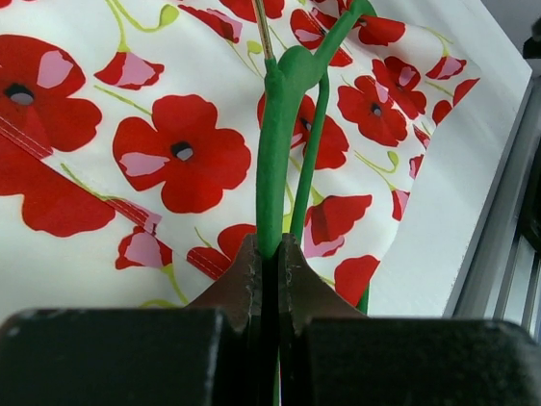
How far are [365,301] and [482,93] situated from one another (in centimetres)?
33.2

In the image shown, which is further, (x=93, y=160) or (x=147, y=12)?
(x=147, y=12)

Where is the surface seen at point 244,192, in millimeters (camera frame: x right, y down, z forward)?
(-12, -5, 177)

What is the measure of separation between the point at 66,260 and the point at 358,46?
244 millimetres

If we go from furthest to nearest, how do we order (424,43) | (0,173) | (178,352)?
1. (424,43)
2. (0,173)
3. (178,352)

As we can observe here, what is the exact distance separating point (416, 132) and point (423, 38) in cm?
7.0

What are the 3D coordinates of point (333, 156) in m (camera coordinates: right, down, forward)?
(0.037, -0.028, 0.221)

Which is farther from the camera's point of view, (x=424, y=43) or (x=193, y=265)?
(x=424, y=43)

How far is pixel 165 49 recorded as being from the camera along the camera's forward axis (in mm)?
183

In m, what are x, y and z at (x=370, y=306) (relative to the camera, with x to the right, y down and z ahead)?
(0.056, 0.058, 0.210)

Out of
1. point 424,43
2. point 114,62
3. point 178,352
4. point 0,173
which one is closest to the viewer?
point 178,352

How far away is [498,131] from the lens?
1.306ft

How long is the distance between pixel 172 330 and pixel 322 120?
19.8 cm

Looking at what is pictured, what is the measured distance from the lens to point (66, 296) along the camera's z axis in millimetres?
134

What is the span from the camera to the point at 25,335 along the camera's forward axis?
0.034m

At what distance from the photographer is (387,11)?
1.188 ft

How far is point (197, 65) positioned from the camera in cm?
18.8

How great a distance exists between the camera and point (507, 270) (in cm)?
29.5

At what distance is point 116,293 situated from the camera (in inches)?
5.51

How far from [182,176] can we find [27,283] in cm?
7.0

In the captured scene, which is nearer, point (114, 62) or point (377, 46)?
point (114, 62)

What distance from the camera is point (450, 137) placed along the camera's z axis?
0.334 meters

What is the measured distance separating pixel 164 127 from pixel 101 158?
31mm
